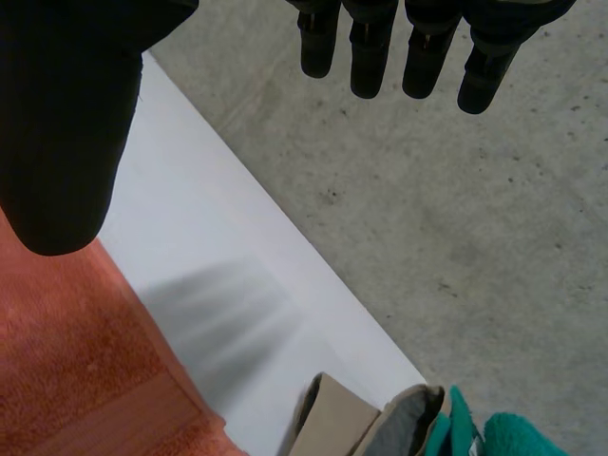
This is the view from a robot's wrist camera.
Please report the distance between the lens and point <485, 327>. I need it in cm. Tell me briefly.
50.1 centimetres.
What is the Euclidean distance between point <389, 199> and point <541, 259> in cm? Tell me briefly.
Best guess: 20.5 centimetres.
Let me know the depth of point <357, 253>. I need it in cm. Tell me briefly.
It's about 55.4 centimetres away.
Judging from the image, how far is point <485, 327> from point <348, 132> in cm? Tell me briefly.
Just about 32.9 centimetres.
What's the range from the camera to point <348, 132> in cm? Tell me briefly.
It's about 54.5 centimetres away.
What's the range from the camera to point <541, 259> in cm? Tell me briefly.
Estimated at 47.0 centimetres.
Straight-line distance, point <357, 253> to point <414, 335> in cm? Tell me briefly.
Looks like 14.3 centimetres.
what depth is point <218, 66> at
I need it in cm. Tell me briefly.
Point <218, 66> sits about 61.1 centimetres away.
